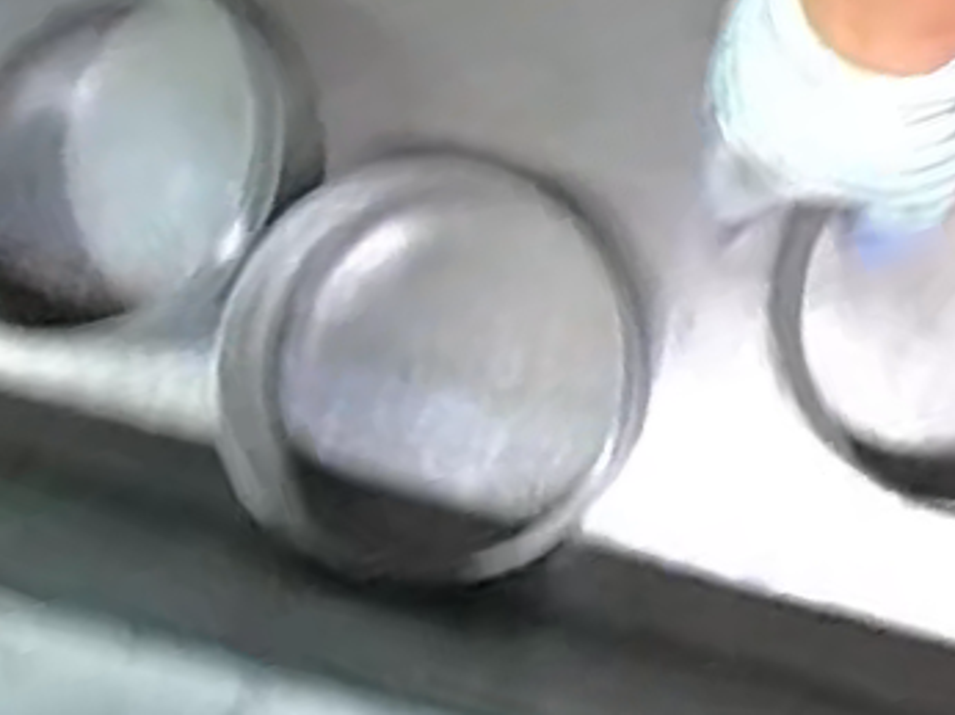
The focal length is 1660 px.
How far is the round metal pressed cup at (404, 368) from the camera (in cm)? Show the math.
Edges: (215, 371), (649, 371)
Real size ≈ 14.8 cm
Size in the image = 649 − 215 = 434 px
Distance = focal length × real size / size in the image = 1660 × 14.8 / 434 = 56.6 cm
